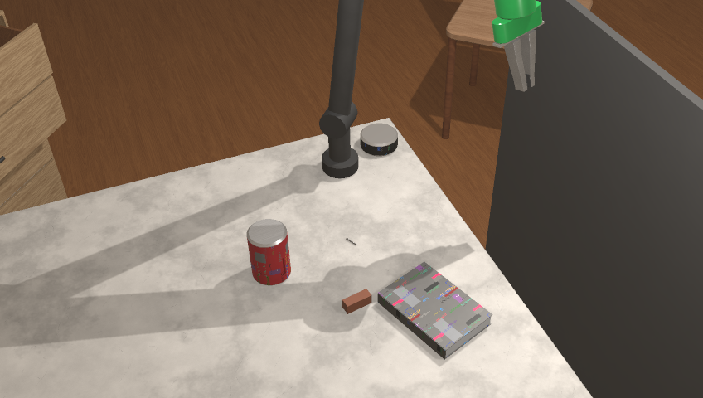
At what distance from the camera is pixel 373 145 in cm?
176.8

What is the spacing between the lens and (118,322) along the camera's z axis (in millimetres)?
1450

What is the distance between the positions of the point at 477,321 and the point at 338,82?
0.54m

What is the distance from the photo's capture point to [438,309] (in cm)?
142.3

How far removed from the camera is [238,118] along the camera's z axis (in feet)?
10.34

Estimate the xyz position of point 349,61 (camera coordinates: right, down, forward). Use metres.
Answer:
(-0.004, -0.265, 1.547)

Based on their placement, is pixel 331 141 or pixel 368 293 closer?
pixel 368 293

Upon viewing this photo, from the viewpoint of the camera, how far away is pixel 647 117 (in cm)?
150.4

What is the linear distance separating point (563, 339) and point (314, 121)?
1.43 m

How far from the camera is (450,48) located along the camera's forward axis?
2.76 m

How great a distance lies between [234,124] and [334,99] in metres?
1.56

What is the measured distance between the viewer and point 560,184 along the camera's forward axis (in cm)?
186.8

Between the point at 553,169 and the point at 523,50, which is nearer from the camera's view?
the point at 523,50

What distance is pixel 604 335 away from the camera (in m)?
1.86

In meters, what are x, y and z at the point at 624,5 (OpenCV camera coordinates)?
(1.282, -0.909, 3.757)

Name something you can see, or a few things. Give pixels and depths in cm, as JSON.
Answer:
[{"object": "can", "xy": [379, 139], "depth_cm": 177.8}]

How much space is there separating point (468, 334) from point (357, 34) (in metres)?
0.59

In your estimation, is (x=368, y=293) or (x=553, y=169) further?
(x=553, y=169)
